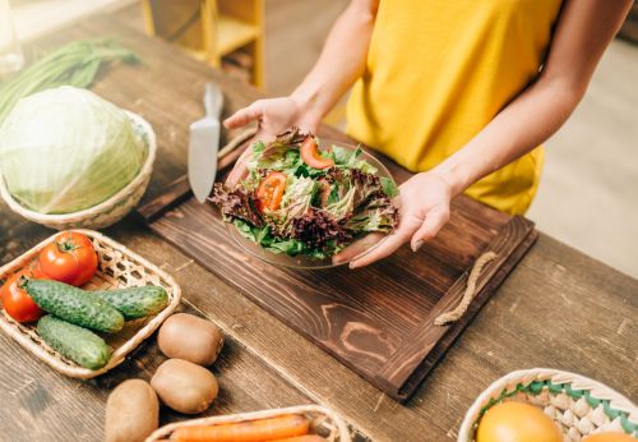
Question: Taking depth into account, what's the distance between the cucumber at (75, 305) and the tomato slice at (271, 190)? Answer in inches. Use a full sentence.
Answer: A straight line from the cucumber at (75, 305) to the tomato slice at (271, 190) would be 10 in long.

Question: Exceeds 3 in in width: the tomato slice at (271, 190)? (yes/no)
Answer: no

Question: how long is the cucumber at (75, 305) actually, not in the image
Answer in inches. Use a full sentence.
Answer: Judging from the image, the cucumber at (75, 305) is about 4 in long.

Question: the depth at the knife at (206, 144)? Answer in inches. Use a full sentence.
Answer: The z-distance from the camera to the knife at (206, 144) is 42 in.

